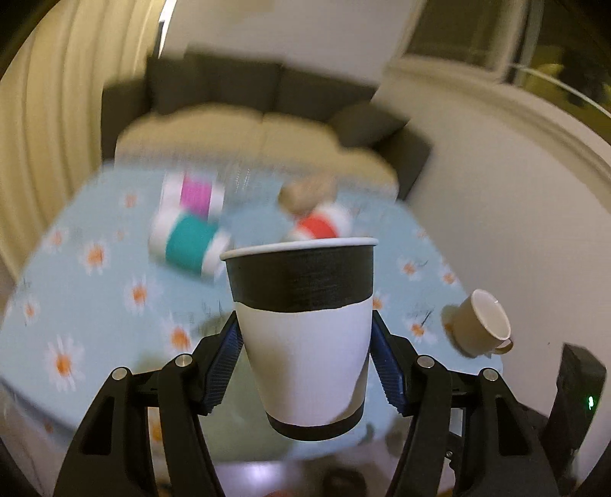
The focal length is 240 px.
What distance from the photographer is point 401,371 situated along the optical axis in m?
0.072

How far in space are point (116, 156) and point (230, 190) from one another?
2.148ft

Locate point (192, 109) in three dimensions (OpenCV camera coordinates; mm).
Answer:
(-507, -647, 811)

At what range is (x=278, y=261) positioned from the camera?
0.076m

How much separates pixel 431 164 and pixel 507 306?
635 millimetres

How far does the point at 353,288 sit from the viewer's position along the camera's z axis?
0.273ft

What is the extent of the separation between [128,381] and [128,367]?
16.7 centimetres

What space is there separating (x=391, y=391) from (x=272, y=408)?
5.4cm

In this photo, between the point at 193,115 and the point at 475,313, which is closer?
the point at 475,313

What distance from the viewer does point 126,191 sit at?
339mm

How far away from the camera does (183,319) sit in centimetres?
22.4

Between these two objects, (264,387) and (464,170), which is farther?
(464,170)

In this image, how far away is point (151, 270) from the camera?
9.91 inches

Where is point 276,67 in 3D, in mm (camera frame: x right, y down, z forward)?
(-157, -962, 917)

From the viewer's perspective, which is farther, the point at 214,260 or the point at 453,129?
the point at 453,129

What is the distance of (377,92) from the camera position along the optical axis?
1.188 metres

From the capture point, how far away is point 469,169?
658 millimetres

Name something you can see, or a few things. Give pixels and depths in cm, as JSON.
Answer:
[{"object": "black-and-white paper cup", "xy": [304, 329], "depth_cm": 7.8}]
